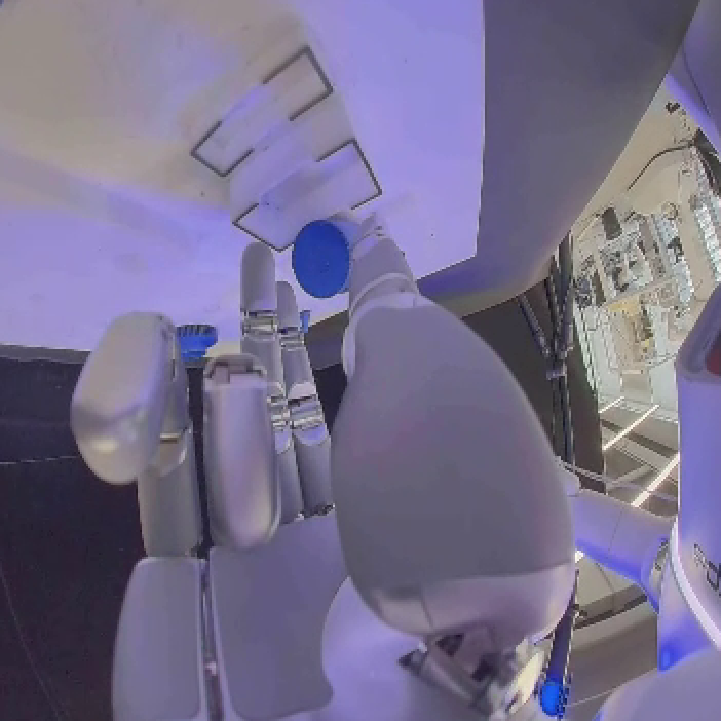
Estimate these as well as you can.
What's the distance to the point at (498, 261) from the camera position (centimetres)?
The point at (498, 261) sits 34.0 cm from the camera.
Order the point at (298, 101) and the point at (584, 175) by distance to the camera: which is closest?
Between the point at (298, 101) and the point at (584, 175), the one closer to the camera is the point at (298, 101).
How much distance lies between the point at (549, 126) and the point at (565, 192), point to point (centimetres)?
The direct distance between the point at (549, 126) and the point at (565, 192) works out to 11.0 cm.
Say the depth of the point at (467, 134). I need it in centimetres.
From the lens, the point at (467, 134) is about 12.6 cm away.
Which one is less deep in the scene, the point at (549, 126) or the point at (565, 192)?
Of the point at (549, 126) and the point at (565, 192), the lower depth value goes to the point at (549, 126).
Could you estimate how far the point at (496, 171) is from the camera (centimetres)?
Measured from the camera, the point at (496, 171) is 16.1 cm away.
